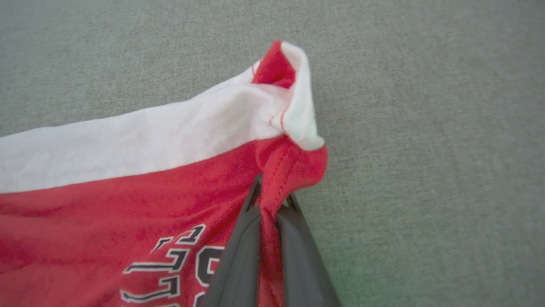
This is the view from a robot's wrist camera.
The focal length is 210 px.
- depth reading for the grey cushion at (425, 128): 4.5 inches
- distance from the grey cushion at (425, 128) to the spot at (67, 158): 8.0 inches
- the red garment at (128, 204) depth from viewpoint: 4.1 inches
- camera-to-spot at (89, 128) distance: 4.8 inches
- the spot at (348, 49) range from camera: 5.3 inches
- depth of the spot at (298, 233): 2.6 inches
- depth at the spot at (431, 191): 4.1 inches
